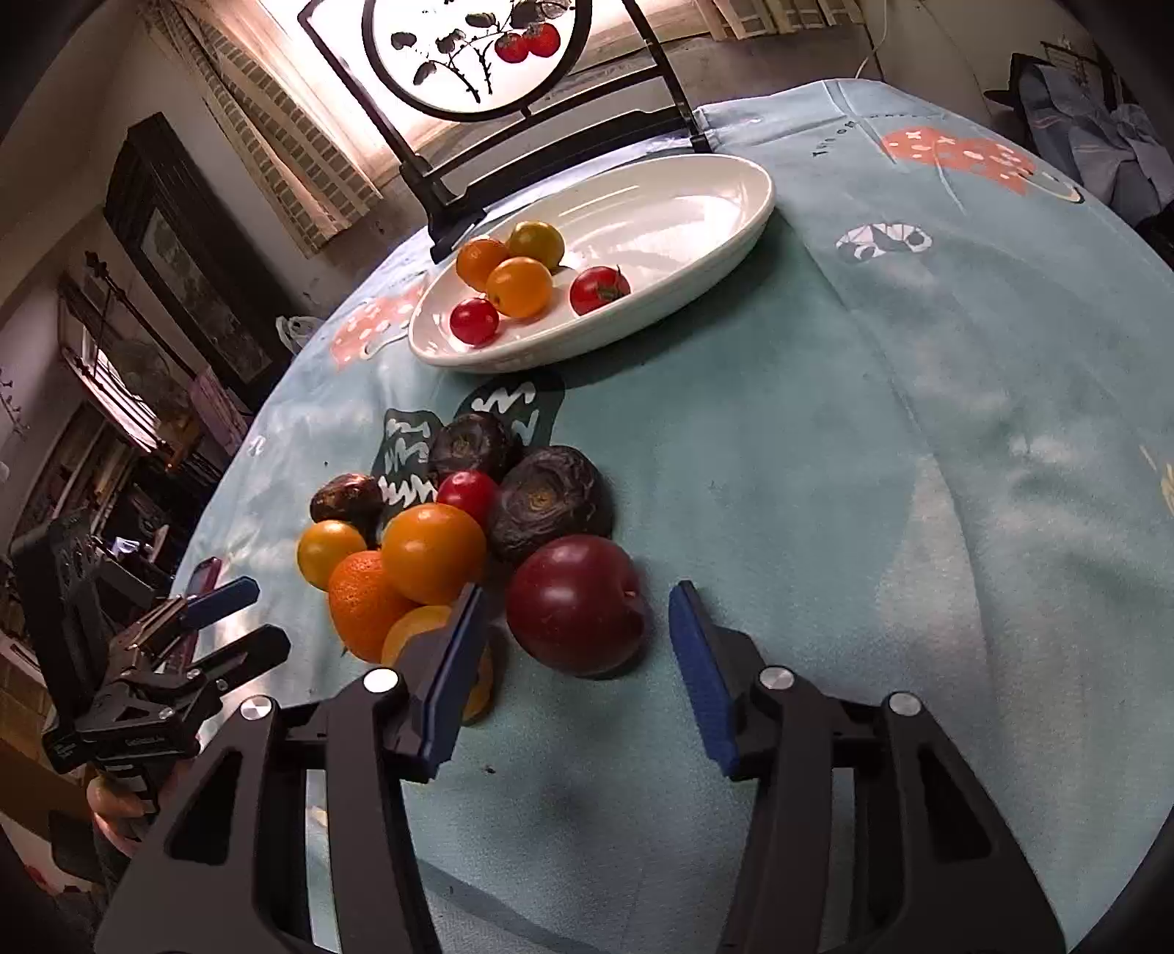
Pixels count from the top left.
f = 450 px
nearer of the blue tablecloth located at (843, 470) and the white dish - the blue tablecloth
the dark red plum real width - 3.7 centimeters
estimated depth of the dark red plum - 10.7 centimeters
